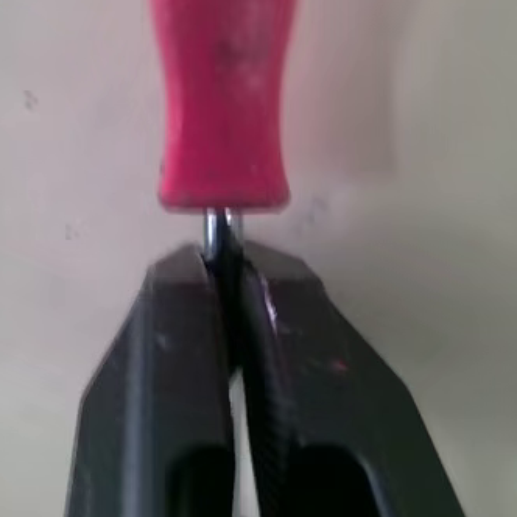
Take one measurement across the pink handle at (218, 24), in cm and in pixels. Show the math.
Actual size ~ 1.8 cm
Edge pixels: (156, 24), (290, 24)
Size in the image = 290 - 156 = 134 px
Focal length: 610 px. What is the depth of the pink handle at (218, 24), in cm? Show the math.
Distance = focal length * actual size / size in the image = 610 * 1.8 / 134 = 8.2 cm
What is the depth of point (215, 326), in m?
0.073
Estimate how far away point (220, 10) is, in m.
0.079
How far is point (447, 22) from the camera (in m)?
0.094
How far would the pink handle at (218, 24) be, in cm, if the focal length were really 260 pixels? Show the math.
Distance = focal length * actual size / size in the image = 260 * 1.8 / 134 = 3.5 cm
